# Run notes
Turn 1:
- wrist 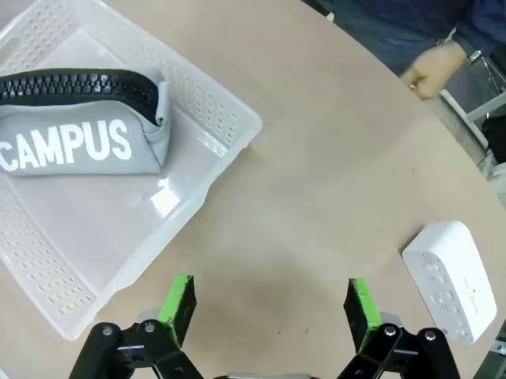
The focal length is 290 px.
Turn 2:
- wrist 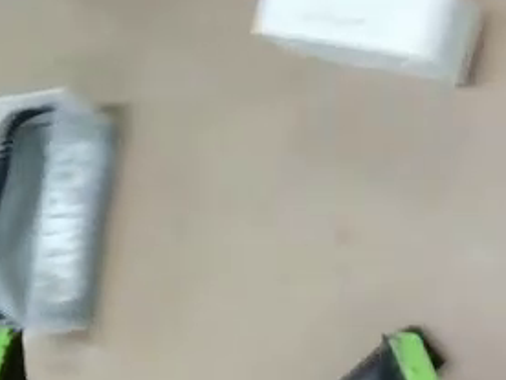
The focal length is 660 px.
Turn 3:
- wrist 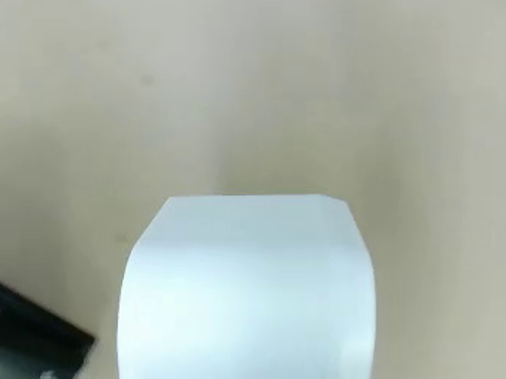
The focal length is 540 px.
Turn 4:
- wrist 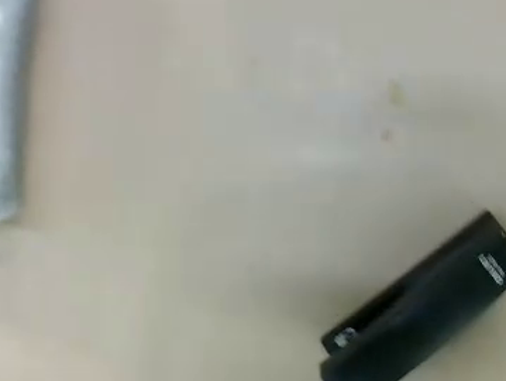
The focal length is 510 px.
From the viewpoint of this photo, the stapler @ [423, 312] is 22.0 centimeters away.
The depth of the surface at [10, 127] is 31.6 centimeters.
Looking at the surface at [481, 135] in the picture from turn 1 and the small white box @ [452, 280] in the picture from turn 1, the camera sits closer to the small white box @ [452, 280] in the picture from turn 1.
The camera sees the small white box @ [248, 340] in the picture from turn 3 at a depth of 9.2 centimeters.
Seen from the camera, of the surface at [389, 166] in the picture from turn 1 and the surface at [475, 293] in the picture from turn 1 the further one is the surface at [389, 166] in the picture from turn 1.
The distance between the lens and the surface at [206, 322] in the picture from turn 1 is 23.9 centimeters.
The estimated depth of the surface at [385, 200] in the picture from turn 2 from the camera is 43.2 centimeters.
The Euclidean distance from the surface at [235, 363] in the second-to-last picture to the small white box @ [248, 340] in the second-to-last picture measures 0.5 centimeters.
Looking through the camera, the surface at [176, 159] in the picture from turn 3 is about 25.5 centimeters away.
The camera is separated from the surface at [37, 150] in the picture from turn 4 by 32.5 centimeters.
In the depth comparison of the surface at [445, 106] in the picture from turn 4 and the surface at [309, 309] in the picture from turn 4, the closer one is the surface at [445, 106] in the picture from turn 4.
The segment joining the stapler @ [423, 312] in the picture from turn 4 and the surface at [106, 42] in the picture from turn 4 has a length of 23.8 centimeters.
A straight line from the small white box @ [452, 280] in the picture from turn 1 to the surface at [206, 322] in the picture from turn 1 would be 22.8 centimeters long.
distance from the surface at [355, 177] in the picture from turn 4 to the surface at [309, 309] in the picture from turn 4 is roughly 8.1 centimeters
